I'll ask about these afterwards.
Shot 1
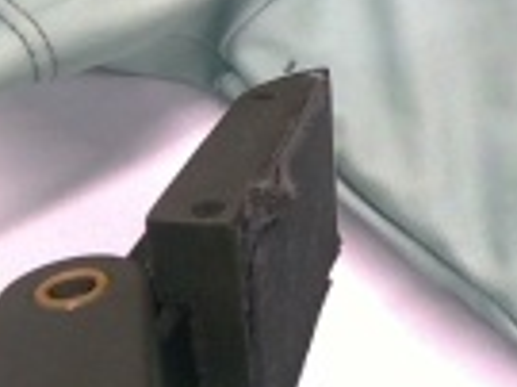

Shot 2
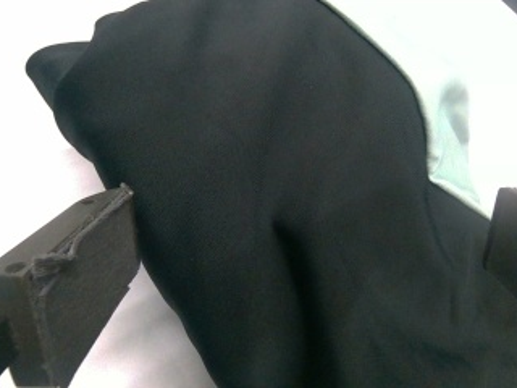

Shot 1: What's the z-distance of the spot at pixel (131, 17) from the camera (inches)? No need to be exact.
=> 6 in or so.
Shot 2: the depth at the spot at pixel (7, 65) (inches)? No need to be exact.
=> I'd estimate 7 in.
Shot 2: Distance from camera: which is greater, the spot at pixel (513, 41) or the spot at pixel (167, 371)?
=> It's the spot at pixel (513, 41).
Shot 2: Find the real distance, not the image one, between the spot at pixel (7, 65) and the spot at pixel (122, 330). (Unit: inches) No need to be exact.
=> About 5 in apart.
